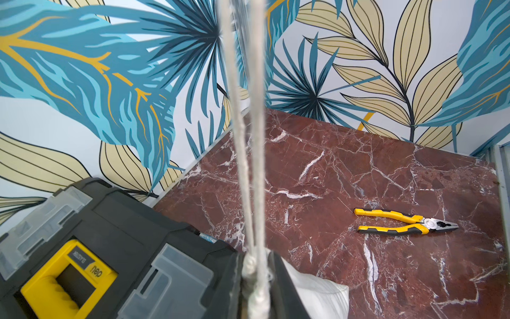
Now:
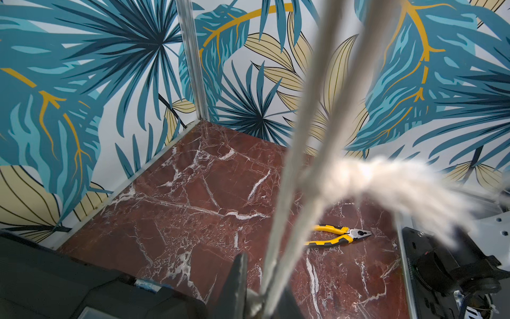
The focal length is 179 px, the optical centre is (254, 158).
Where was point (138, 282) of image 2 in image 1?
[201, 235]
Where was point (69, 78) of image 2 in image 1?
[152, 76]
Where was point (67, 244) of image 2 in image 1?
[156, 206]
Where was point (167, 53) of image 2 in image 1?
[222, 44]
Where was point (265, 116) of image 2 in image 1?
[320, 95]
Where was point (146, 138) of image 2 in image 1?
[208, 124]
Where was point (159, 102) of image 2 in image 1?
[218, 91]
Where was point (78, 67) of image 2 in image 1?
[157, 66]
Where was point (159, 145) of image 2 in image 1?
[218, 130]
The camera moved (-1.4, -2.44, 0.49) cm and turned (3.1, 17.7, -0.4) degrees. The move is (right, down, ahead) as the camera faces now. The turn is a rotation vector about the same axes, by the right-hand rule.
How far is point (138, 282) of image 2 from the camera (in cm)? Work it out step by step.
In image 1: (201, 235)
Lens distortion: small, but non-square pixels can throw off triangulation
Depth ≈ 23.5 cm
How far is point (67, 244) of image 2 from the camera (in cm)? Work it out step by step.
In image 1: (156, 206)
Lens distortion: small, but non-square pixels can throw off triangulation
Depth ≈ 39.3 cm
